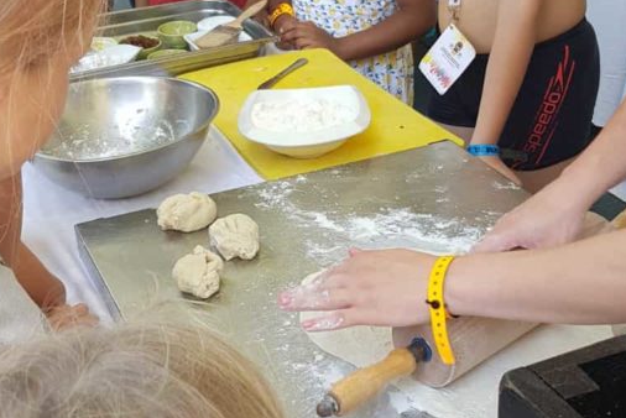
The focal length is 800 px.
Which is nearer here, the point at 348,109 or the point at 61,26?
the point at 61,26

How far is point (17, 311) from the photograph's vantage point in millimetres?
932

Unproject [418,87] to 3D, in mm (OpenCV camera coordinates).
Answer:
(445, -513, 3385)

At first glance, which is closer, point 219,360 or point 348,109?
point 219,360

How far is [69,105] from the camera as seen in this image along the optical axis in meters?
1.51

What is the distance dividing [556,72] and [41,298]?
3.78 feet

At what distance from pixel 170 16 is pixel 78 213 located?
972 millimetres

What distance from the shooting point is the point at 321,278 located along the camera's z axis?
1.03 metres

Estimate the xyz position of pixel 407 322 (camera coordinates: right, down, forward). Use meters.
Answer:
(0.11, 0.13, 0.91)

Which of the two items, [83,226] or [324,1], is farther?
[324,1]

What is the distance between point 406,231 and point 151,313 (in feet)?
2.03

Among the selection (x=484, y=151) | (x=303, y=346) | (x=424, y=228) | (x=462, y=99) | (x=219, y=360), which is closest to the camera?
(x=219, y=360)

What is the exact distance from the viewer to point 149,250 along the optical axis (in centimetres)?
119

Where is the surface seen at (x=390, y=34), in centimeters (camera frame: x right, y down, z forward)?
(20, -46, 212)

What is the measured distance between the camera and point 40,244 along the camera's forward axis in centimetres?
128

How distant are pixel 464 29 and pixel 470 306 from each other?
0.97m

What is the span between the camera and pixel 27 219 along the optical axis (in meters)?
1.33

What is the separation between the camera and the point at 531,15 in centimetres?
151

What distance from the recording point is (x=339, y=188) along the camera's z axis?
4.36 feet

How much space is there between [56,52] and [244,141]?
27.1 inches

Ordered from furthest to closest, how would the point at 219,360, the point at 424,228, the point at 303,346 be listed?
the point at 424,228
the point at 303,346
the point at 219,360

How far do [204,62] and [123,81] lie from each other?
332 millimetres

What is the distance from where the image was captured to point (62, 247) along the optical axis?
4.15 ft
